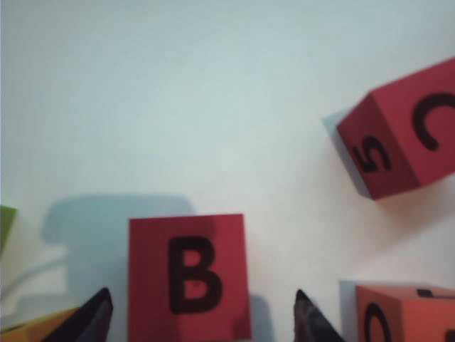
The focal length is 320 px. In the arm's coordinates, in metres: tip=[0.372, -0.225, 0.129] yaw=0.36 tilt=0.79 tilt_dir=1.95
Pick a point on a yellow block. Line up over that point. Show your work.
Yellow block: pixel (33, 330)
Going straight down, the gripper lands at: (212, 290)
Offset right in the image ≈ -0.074 m
Offset up in the image ≈ -0.018 m
Image right, in the arm's axes = (cos(yaw), sin(yaw)) = (cos(0.36), sin(0.36)) = (0.936, 0.352)
Image up, in the arm's axes = (-sin(yaw), cos(yaw)) = (-0.352, 0.936)
Move = offset right * image right + offset up * image up = -0.074 * (0.936, 0.352) + (-0.018) * (-0.352, 0.936) = (-0.063, -0.043) m
New position = tip + move = (0.372, -0.225) + (-0.063, -0.043) = (0.309, -0.268) m
Length of the move = sqrt((-0.063)^2 + (-0.043)^2) = 0.076 m
Lined up before moving (within 0.02 m)? 0.076 >= 0.02, so no
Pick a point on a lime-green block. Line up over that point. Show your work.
Lime-green block: pixel (8, 213)
Going straight down, the gripper lands at: (212, 290)
Offset right in the image ≈ -0.120 m
Offset up in the image ≈ 0.036 m
Image right, in the arm's axes = (cos(yaw), sin(yaw)) = (cos(0.36), sin(0.36)) = (0.936, 0.352)
Image up, in the arm's axes = (-sin(yaw), cos(yaw)) = (-0.352, 0.936)
Move = offset right * image right + offset up * image up = -0.120 * (0.936, 0.352) + 0.036 * (-0.352, 0.936) = (-0.125, -0.009) m
New position = tip + move = (0.372, -0.225) + (-0.125, -0.009) = (0.247, -0.234) m
Length of the move = sqrt((-0.125)^2 + (-0.009)^2) = 0.125 m
Lined up before moving (within 0.02 m)? 0.125 >= 0.02, so no
